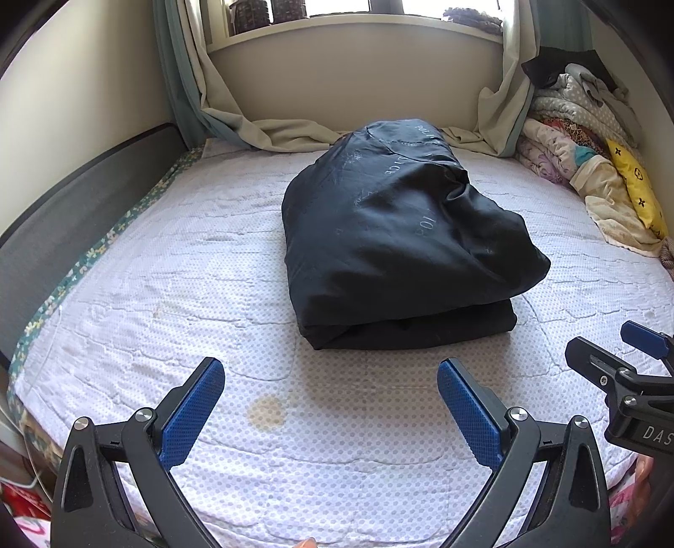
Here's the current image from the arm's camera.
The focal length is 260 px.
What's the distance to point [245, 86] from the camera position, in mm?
about 760 millimetres
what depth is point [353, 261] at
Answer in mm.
about 203 millimetres
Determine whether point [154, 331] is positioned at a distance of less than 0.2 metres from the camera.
no
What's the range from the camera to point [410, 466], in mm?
about 166 millimetres
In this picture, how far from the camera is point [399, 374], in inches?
about 9.1 inches
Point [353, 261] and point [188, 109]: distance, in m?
about 1.104 metres
